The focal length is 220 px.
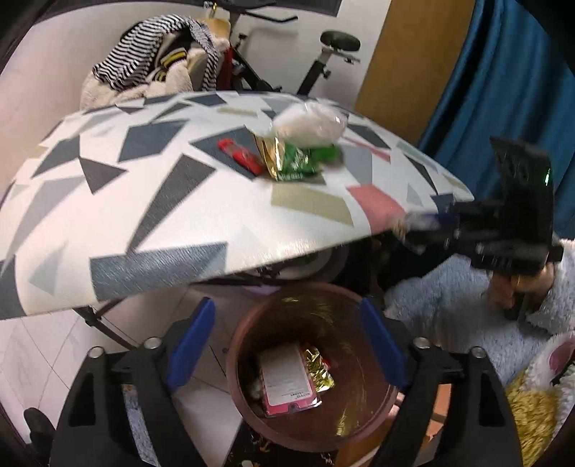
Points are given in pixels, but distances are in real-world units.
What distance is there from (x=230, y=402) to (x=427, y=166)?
0.765 metres

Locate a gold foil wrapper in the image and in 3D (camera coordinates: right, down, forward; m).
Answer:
(318, 370), at (0.073, 0.293, 0.427)

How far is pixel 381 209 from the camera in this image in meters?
0.252

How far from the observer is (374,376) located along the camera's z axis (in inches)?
13.01

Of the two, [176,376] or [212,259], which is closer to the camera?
[176,376]

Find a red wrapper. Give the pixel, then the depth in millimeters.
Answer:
(239, 156), 244 millimeters

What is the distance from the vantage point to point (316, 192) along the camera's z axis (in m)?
0.240

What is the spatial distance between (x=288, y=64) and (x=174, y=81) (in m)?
0.889

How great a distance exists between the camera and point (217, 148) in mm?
266

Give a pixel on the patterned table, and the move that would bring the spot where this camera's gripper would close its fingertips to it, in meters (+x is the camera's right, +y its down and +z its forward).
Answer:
(180,216), offset (-0.091, -0.055, 0.046)

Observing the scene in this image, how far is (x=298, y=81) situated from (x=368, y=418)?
5.137 ft

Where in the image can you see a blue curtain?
[503,72]

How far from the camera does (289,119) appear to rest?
252mm

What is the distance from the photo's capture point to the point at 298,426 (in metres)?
0.338

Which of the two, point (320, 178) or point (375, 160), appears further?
point (375, 160)

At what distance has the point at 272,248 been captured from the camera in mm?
181

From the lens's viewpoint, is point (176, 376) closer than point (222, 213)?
Yes

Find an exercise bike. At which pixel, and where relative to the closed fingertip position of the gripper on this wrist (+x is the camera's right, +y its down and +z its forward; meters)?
[323,61], offset (0.190, -0.918, 0.697)

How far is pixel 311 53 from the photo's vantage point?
99.0 cm

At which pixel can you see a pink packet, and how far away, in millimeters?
(288, 381), 391 millimeters

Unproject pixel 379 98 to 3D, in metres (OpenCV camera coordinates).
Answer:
(0.348, -0.524, 0.648)

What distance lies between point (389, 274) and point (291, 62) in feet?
4.328

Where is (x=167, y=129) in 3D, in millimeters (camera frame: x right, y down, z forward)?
(-191, -177, 288)
